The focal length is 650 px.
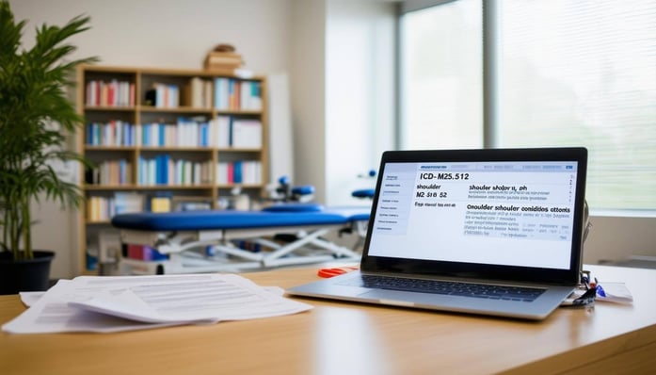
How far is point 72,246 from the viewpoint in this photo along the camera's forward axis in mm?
5477

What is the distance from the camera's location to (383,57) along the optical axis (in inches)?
234

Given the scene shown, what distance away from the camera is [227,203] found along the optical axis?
19.3ft

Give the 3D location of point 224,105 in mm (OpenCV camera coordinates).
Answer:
(-928, -730, 5820)

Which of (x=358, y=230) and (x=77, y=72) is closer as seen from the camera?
(x=358, y=230)

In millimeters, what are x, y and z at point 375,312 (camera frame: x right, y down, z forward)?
(65, 171, 893)

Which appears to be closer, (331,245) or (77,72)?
(331,245)

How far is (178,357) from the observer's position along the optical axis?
657 millimetres

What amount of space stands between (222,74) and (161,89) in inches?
21.9

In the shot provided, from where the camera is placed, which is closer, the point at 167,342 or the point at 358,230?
the point at 167,342

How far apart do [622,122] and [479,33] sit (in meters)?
1.45

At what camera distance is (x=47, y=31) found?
3588 mm

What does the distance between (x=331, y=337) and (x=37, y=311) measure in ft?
1.27

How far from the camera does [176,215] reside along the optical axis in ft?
12.2

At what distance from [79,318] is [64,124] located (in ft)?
10.5

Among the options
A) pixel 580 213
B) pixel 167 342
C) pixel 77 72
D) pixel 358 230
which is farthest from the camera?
pixel 77 72

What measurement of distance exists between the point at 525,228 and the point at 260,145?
16.5 feet

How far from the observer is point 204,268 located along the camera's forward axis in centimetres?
392

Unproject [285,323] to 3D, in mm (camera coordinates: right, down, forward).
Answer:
(-53, 172, 820)

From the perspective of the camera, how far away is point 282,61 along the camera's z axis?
6305 mm

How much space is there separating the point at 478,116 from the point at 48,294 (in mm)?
4466

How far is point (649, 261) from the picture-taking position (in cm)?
352

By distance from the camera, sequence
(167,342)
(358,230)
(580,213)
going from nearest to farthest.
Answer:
(167,342) < (580,213) < (358,230)
